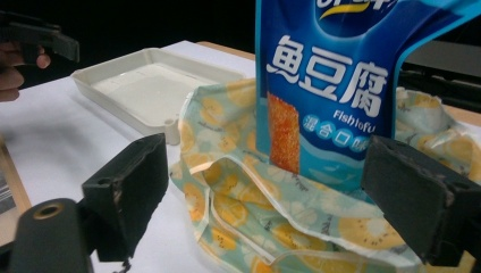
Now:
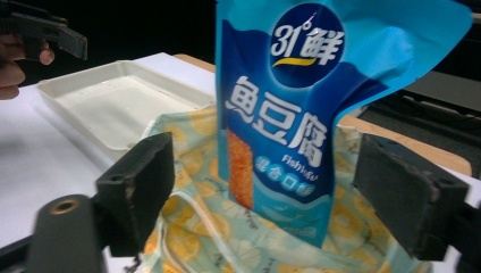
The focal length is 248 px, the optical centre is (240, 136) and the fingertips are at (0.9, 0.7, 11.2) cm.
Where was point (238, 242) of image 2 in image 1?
[290, 204]
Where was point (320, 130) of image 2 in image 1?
[378, 75]
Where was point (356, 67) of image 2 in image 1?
[421, 1]
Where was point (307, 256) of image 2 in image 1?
[365, 212]
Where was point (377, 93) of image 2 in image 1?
[448, 24]
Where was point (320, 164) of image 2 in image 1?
[379, 112]
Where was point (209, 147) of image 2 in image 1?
[245, 120]
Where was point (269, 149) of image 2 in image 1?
[318, 106]
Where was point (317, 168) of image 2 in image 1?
[374, 118]
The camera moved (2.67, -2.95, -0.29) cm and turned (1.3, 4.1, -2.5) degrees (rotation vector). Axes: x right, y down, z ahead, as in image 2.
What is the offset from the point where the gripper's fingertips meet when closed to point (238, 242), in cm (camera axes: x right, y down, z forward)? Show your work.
Same point in image 1: (290, 204)
Lens distortion: small
Without the rotation = (290, 204) rotated by (-1.3, -4.1, 2.5) degrees = (269, 211)
Shift in x = 269 - 238 = 31 px
Pixels from centre = 269 - 240 = 29 px
Depth = (focal length * move right - pixels from centre * move ahead) / shift = (248 * 2.67 - 29 * (-0.29)) / 31 = (662.16 - (-8.41)) / 31 = 670.57 / 31 = 21.6 cm
Right of the camera = (x - centre x) * depth / focal length = (238 - 240) * 21.6 / 248 = -0.2 cm
Down from the camera = (y - centre y) * depth / focal length = (242 - 136) * 21.6 / 248 = 9.2 cm
Offset = (right, down, depth) - fingertips = (-0.2, 9.2, 21.6) - (0.9, 0.7, 11.2) = (-1.1, 8.5, 10.4) cm
If I closed now, would that point be between the fingertips? no
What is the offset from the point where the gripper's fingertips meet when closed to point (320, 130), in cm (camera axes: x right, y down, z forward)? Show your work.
Same point in image 1: (378, 75)
Lens distortion: small
Without the rotation = (378, 75) rotated by (-1.3, -4.1, 2.5) degrees = (357, 88)
Shift in y = 88 - 130 = -42 px
Pixels from centre = 88 - 136 = -48 px
Depth = (focal length * move down - pixels from centre * move ahead) / shift = (248 * (-2.95) - (-48) * (-0.29)) / (-42) = (-731.6 - 13.92) / (-42) = -745.52 / (-42) = 17.8 cm
Right of the camera = (x - centre x) * depth / focal length = (320 - 240) * 17.8 / 248 = 5.7 cm
Down from the camera = (y - centre y) * depth / focal length = (130 - 136) * 17.8 / 248 = -0.4 cm
Offset = (right, down, depth) - fingertips = (5.7, -0.4, 17.8) - (0.9, 0.7, 11.2) = (4.8, -1.1, 6.6) cm
If I closed now, would that point be between the fingertips? no
